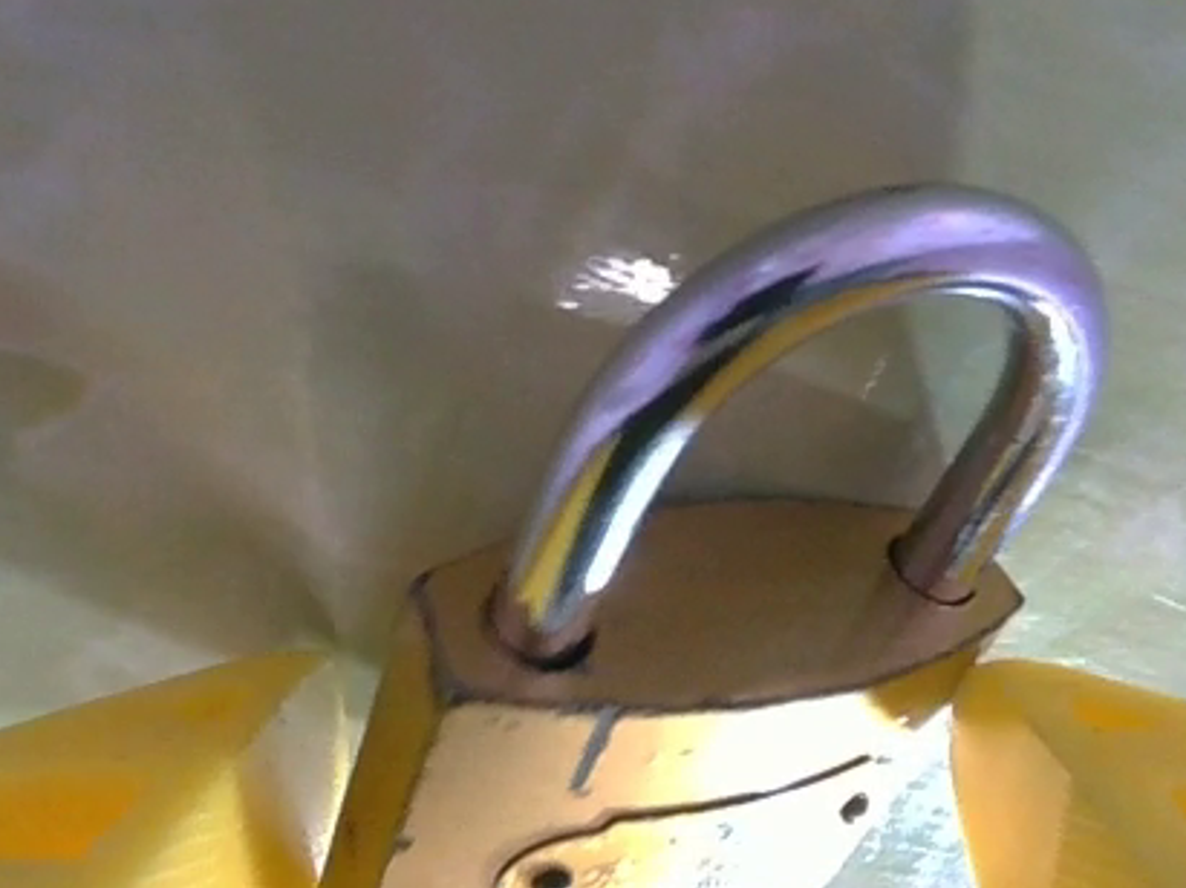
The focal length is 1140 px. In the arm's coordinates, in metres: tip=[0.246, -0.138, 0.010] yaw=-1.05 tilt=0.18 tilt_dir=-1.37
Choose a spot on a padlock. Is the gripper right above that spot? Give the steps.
Padlock: pixel (665, 748)
Going straight down, the gripper lands at: (648, 635)
Error right in the image ~ -0.001 m
Error up in the image ~ 0.010 m (as if seen from straight overhead; perspective puts the point's pixel below the landing spot)
Image right, in the arm's axes = (cos(yaw), sin(yaw)) = (cos(-1.05), sin(-1.05)) = (0.498, -0.867)
Image up, in the arm's axes = (-sin(yaw), cos(yaw)) = (0.867, 0.498)
Move = error right * image right + error up * image up = -0.001 * (0.498, -0.867) + 0.010 * (0.867, 0.498) = (0.008, 0.006) m
New position = tip + move = (0.246, -0.138) + (0.008, 0.006) = (0.254, -0.132) m
Length of the move = sqrt(0.008**2 + 0.006**2) = 0.010 m
Lined up (within 0.02 m)? 0.010 < 0.02, so yes
